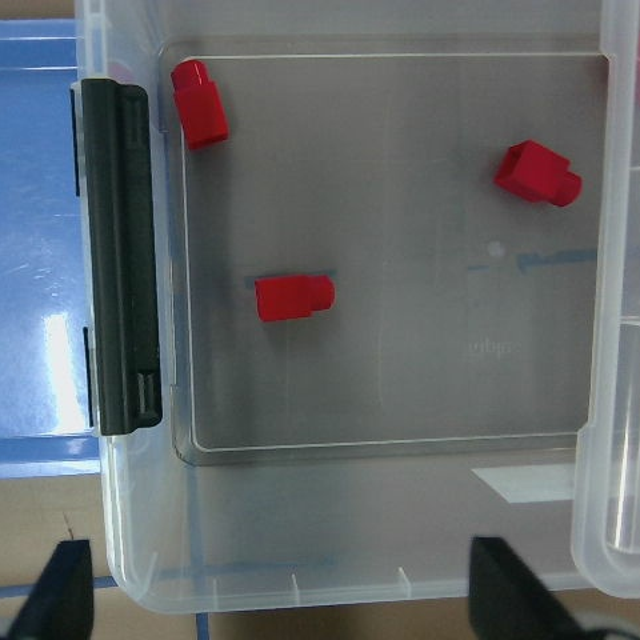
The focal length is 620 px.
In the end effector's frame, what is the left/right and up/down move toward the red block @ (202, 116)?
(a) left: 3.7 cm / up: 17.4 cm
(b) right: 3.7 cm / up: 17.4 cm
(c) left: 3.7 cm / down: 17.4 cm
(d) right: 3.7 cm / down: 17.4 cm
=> (a) left: 3.7 cm / up: 17.4 cm
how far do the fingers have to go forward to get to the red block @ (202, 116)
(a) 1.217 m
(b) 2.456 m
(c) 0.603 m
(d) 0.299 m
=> (d) 0.299 m
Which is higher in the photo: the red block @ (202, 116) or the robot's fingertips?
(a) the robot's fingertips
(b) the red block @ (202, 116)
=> (b) the red block @ (202, 116)
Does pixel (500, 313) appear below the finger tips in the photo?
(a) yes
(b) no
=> (b) no
